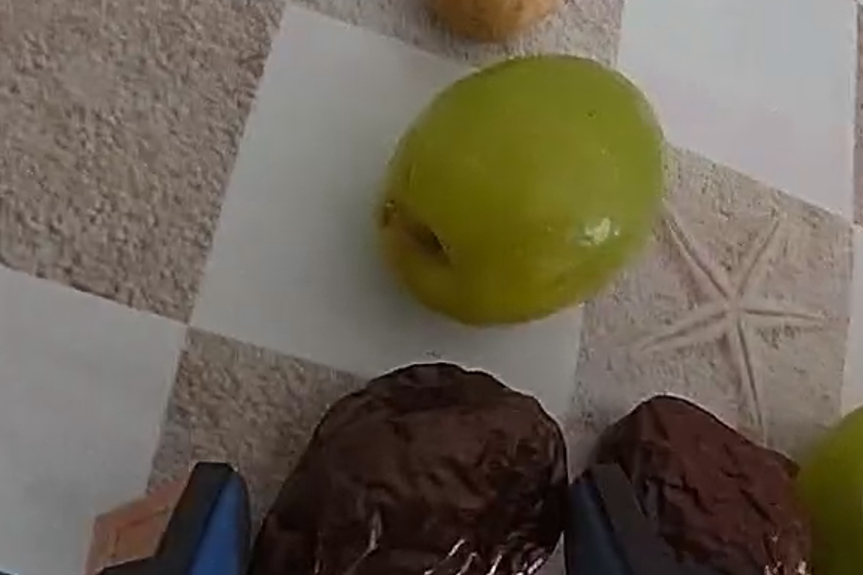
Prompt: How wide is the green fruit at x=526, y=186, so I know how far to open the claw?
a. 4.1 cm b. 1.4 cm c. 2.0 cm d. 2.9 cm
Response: a

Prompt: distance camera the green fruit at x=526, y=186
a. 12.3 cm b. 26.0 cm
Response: a

